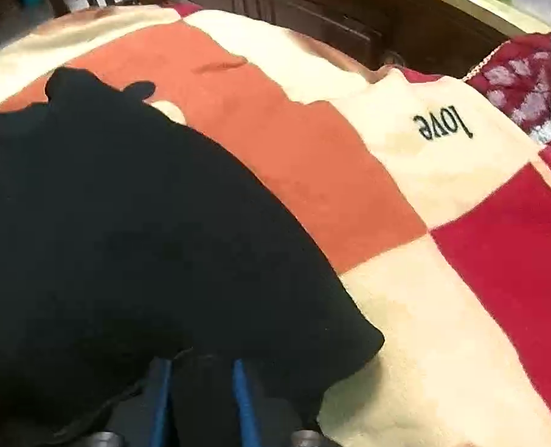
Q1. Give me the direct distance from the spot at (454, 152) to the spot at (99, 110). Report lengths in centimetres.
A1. Best guess: 21.7 cm.

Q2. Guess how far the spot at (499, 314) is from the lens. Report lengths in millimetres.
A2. Estimated at 160 mm.

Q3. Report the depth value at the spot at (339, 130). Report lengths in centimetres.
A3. About 20.0 cm.

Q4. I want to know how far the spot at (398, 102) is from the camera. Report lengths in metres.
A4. Depth: 0.227 m.

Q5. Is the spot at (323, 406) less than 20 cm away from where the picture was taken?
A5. Yes.

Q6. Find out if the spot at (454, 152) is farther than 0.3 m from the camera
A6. No.

